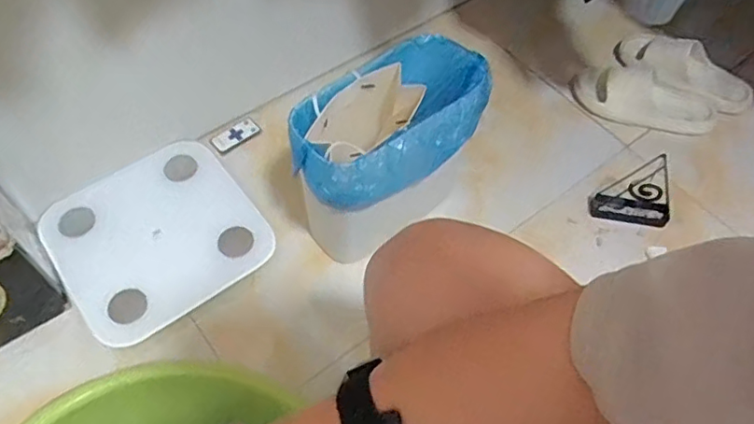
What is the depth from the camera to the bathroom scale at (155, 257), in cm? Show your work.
Opposite edges: (65, 292), (239, 185)
Real span across the line of sight ≈ 32.3 cm
Span in pixels = √((239 - 65)² + (292 - 185)²) = 204 px
Focal length ≈ 590 px
Distance = focal length × real span / span in pixels = 590 × 32.3 / 204 = 93.4 cm
